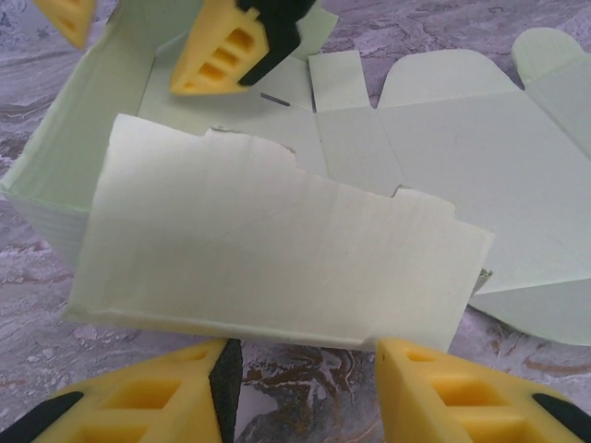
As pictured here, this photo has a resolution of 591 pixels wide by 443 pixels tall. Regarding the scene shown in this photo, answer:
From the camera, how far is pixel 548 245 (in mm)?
163

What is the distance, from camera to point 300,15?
12.3 centimetres

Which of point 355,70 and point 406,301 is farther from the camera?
point 355,70

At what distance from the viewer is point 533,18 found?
1.000 ft

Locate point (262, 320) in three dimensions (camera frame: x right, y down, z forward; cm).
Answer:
(-0.9, 2.3, 8.5)

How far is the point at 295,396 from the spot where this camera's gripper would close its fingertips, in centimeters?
4.7

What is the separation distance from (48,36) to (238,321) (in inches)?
16.54

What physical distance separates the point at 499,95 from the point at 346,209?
0.213 m

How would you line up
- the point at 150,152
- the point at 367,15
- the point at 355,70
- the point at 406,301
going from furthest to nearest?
the point at 367,15 > the point at 355,70 > the point at 406,301 > the point at 150,152

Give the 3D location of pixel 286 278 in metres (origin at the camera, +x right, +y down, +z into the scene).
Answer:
(-0.003, 0.013, 0.084)

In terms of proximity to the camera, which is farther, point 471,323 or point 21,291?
point 21,291

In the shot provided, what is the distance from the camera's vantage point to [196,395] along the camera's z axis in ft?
0.206

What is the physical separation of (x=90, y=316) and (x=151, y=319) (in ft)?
0.039

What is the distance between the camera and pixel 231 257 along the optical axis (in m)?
0.079

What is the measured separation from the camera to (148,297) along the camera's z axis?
0.076 meters

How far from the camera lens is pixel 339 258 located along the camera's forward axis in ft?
0.283

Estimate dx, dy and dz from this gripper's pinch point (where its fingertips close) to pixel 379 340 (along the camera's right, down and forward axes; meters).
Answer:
(0.018, -0.006, -0.004)

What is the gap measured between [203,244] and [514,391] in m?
0.065

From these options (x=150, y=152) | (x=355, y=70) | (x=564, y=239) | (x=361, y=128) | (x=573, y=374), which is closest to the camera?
(x=150, y=152)

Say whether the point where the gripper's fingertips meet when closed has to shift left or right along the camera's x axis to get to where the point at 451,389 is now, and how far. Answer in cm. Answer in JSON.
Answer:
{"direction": "right", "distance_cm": 2.8}

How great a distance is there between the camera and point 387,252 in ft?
0.292

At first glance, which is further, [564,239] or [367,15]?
[367,15]

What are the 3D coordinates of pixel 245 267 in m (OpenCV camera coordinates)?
(-0.012, 0.010, 0.080)

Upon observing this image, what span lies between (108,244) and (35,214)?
1.27 inches

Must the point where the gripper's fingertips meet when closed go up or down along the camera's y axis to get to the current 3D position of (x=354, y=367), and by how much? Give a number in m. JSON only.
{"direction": "down", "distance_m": 0.020}

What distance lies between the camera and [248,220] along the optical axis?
0.079 metres

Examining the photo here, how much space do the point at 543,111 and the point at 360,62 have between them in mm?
131
